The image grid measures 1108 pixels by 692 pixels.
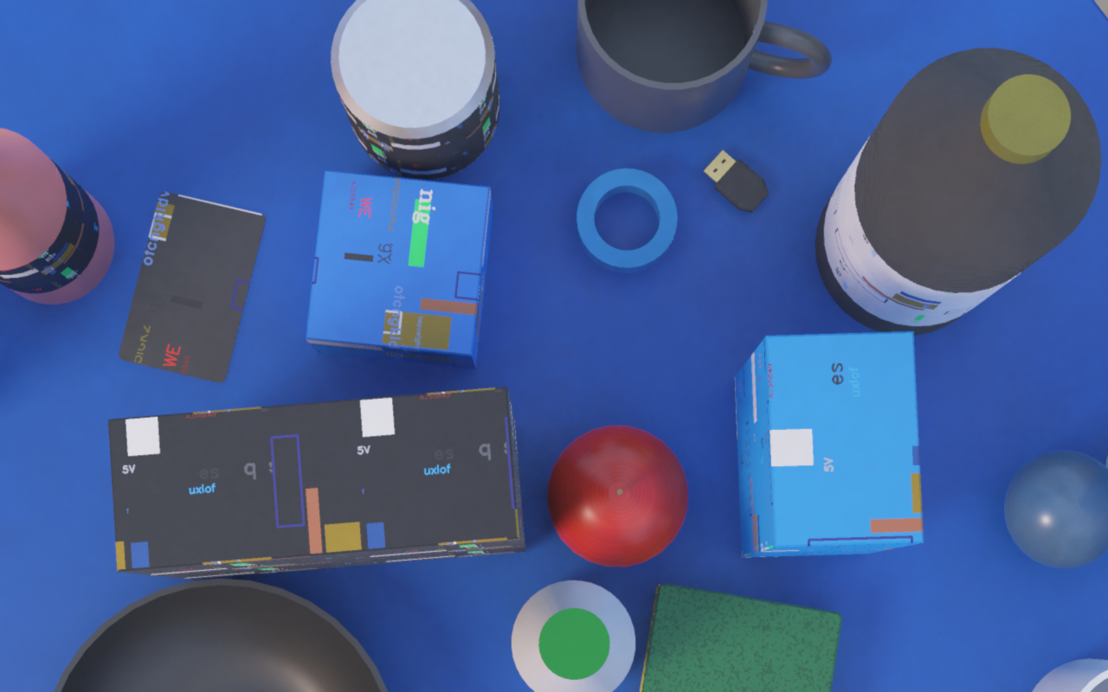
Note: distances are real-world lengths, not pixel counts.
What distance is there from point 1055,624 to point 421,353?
0.33 metres

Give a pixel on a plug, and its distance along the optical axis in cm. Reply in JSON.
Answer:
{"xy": [737, 182], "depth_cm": 116.6}

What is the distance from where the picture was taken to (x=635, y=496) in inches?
43.13

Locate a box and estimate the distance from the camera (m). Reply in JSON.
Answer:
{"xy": [317, 484], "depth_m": 0.960}

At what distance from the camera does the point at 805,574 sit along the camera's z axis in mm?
1152

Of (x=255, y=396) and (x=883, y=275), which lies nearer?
(x=883, y=275)

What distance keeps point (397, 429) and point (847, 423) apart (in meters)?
0.18

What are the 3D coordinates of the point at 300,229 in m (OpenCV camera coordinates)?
(-0.125, -0.057, 1.172)

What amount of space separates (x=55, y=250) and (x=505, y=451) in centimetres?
24.4

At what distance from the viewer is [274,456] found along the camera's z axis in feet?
3.15

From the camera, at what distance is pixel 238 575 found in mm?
1153

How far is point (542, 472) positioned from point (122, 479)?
0.26 metres

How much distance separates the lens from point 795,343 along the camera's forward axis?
38.85 inches

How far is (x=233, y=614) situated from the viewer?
113.1cm

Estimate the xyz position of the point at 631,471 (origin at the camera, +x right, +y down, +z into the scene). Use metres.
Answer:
(0.036, 0.058, 1.098)

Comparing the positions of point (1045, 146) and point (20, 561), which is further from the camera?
point (20, 561)

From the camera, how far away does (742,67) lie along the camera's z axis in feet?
3.63

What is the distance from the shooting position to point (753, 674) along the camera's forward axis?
1.12m

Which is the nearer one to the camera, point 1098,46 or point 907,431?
point 907,431
